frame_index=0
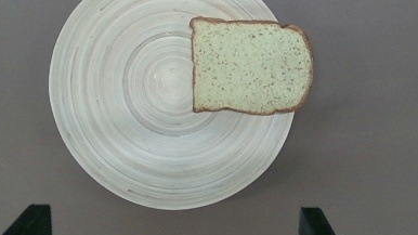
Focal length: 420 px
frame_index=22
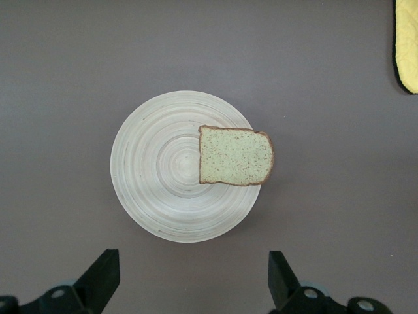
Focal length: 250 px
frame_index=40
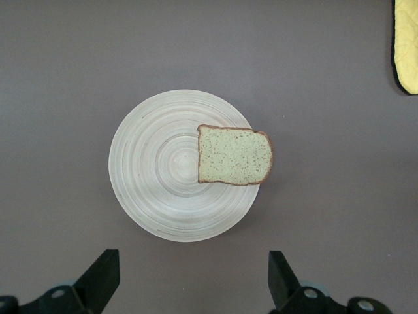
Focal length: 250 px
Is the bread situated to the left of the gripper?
Nope.
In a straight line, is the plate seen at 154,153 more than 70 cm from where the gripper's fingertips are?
Nope.
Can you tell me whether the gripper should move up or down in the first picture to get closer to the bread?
Up.
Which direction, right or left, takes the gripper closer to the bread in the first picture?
Right.
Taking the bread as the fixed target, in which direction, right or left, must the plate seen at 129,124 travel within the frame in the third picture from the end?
Right.
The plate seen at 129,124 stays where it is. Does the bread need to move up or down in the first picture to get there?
Down.
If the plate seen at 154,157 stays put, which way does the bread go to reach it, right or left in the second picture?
Left.
